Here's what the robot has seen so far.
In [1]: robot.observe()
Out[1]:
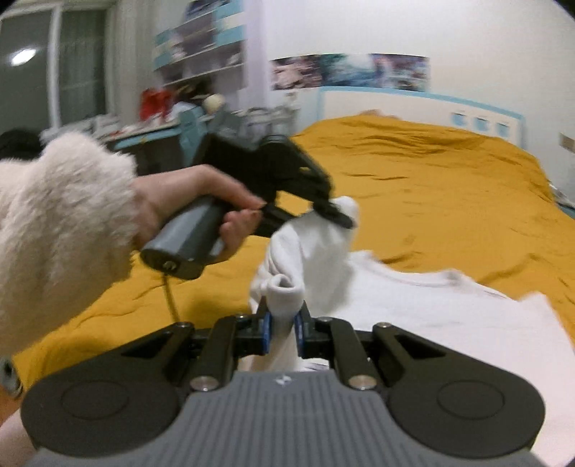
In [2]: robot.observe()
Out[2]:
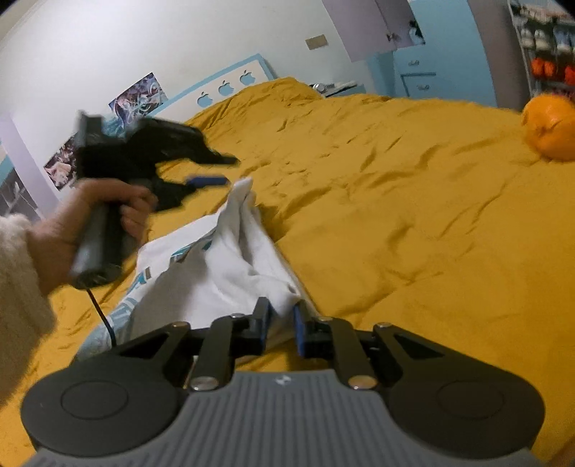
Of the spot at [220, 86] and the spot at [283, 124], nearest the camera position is the spot at [283, 124].
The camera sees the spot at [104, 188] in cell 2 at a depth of 0.208 m.
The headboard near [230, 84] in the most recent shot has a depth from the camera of 1.664 m.
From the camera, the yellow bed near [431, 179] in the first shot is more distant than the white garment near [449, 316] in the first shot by 0.660 m.
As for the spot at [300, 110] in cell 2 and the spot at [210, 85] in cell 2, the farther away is the spot at [210, 85] in cell 2.
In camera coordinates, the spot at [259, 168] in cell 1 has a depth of 0.239 m.
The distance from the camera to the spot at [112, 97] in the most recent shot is 1.507 m.
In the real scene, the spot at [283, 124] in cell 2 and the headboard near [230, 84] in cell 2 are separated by 1.065 m, point to point.
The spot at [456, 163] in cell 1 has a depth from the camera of 1.188 m.
